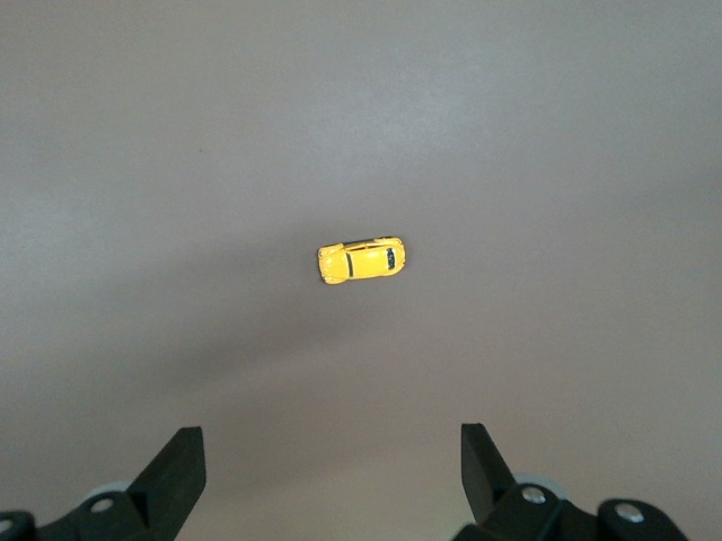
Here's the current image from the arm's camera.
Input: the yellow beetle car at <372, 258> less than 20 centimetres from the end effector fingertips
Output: no
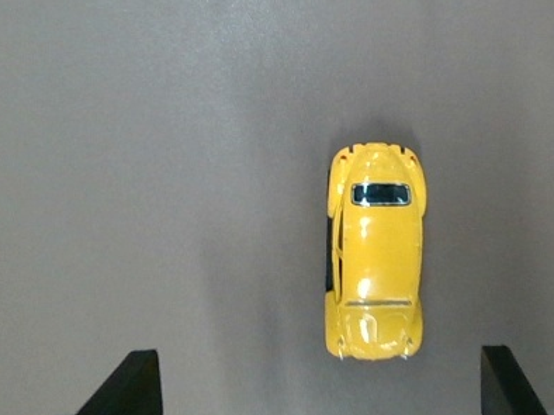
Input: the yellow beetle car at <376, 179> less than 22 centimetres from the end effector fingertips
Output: yes
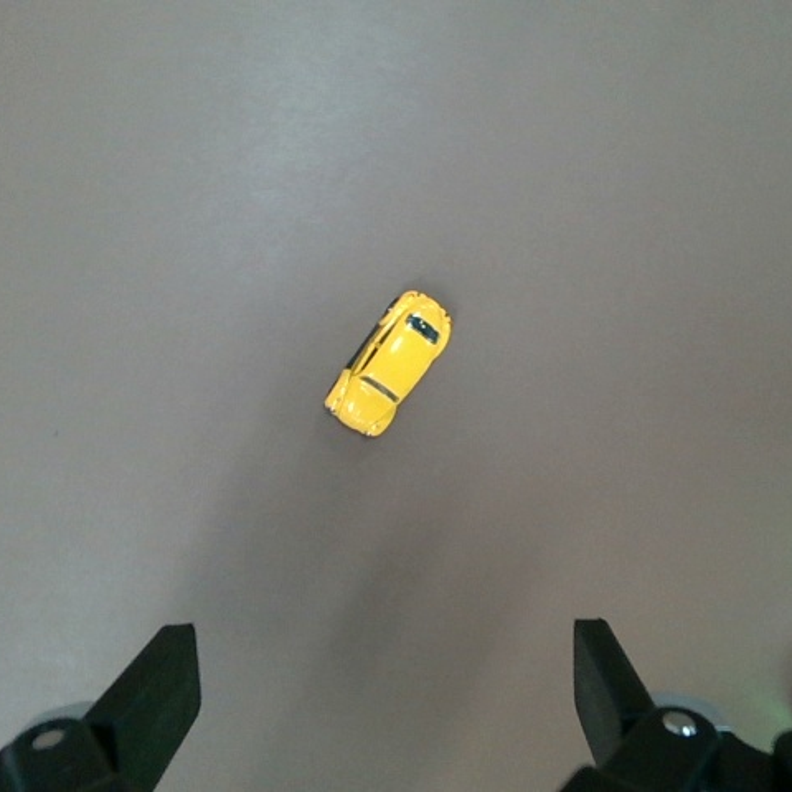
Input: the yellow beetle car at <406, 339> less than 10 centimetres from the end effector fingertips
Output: no
